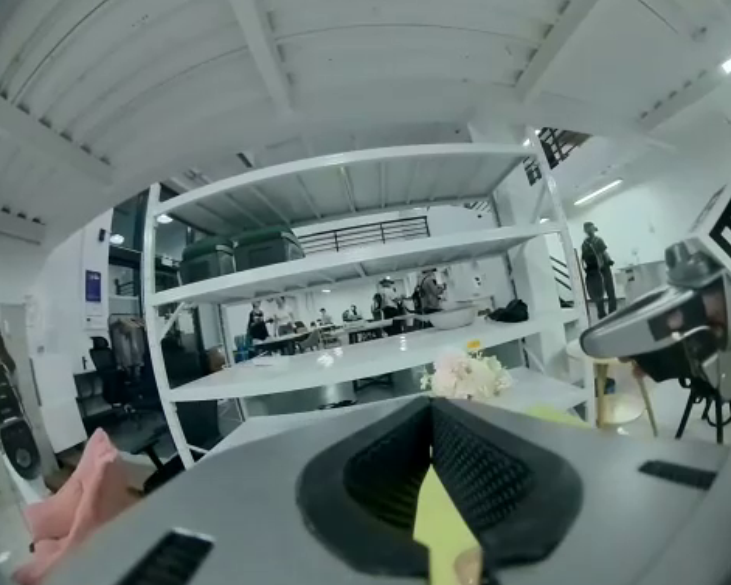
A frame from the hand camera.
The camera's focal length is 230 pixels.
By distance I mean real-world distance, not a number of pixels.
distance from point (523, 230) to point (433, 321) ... 0.66 m
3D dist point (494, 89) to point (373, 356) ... 2.32 m
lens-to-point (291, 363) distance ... 1.19 m
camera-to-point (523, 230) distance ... 0.84 m
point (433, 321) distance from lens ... 1.22 m
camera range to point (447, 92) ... 1.45 m
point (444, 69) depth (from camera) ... 1.31 m
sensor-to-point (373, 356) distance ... 0.99 m
